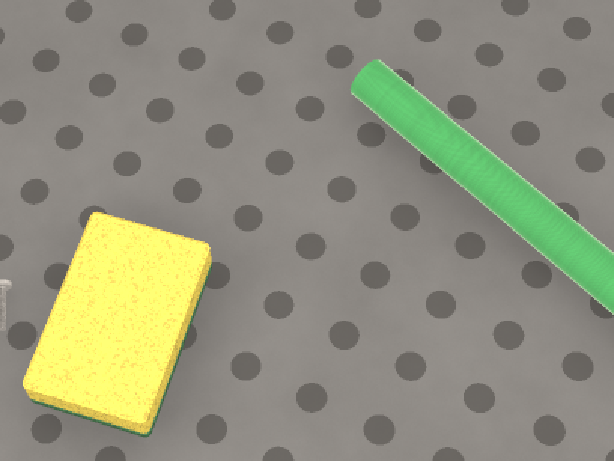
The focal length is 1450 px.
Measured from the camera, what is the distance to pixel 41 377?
741mm

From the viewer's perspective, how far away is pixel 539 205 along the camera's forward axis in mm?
782

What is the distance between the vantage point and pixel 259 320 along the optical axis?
78.2 centimetres

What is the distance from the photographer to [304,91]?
0.842 m

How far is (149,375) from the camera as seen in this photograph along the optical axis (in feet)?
2.432

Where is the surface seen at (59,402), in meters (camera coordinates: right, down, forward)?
(-0.128, 0.089, 0.745)

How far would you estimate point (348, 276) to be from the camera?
79.3cm

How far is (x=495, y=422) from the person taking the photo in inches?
29.84

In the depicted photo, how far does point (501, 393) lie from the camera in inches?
30.10

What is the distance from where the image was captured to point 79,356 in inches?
29.36
